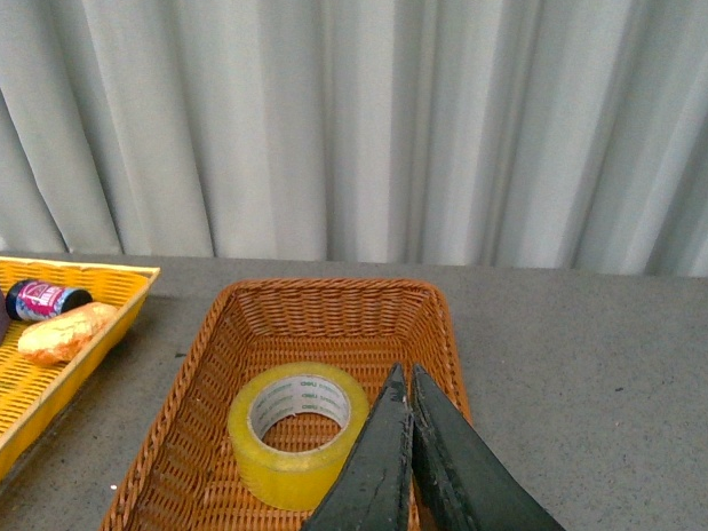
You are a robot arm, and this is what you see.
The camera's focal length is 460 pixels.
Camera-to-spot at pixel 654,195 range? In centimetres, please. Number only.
59.2

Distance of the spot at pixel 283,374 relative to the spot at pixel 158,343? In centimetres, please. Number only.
21.1

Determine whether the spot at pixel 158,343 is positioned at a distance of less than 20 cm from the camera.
nope

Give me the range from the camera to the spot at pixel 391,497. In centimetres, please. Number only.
6.2

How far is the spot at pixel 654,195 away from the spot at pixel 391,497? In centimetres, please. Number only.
66.9

